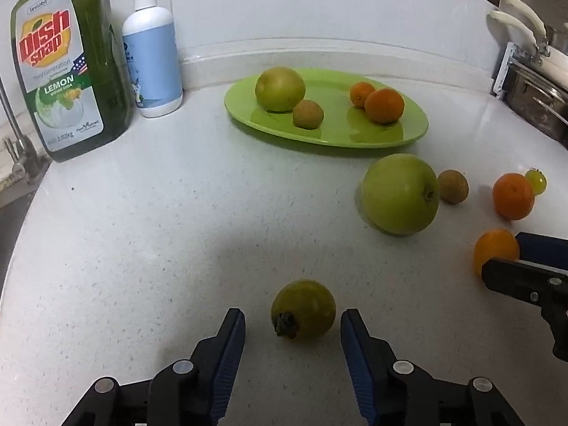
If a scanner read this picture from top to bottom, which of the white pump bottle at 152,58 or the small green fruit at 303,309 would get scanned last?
the small green fruit
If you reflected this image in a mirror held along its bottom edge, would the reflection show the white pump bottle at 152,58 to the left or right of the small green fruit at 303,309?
left
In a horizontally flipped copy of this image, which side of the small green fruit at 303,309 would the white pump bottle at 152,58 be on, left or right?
right
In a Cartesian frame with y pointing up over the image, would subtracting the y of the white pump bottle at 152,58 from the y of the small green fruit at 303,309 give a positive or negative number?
negative
